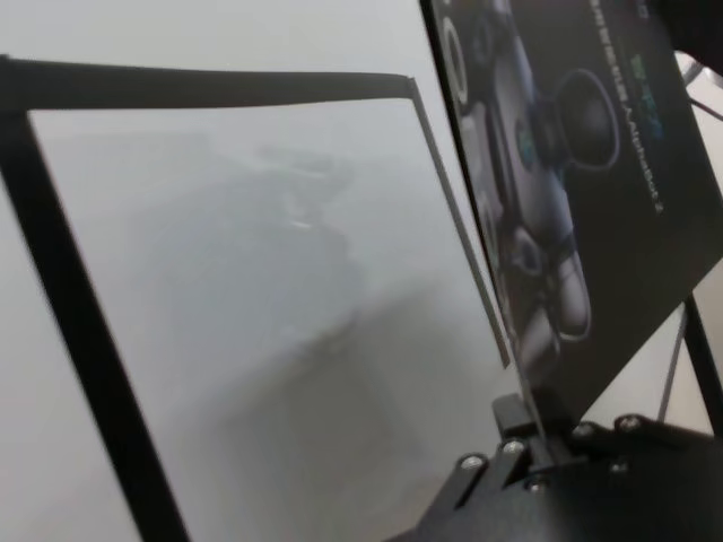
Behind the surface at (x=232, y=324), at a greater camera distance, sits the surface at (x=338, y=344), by 57 mm.
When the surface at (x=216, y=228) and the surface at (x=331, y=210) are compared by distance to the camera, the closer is the surface at (x=216, y=228).
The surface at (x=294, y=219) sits 404 mm from the camera.
